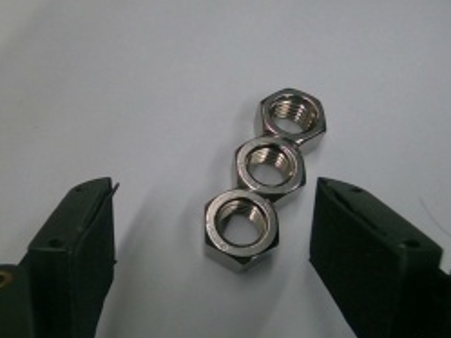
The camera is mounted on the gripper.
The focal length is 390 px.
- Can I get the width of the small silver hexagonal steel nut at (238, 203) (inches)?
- Somewhere near 0.8 in.
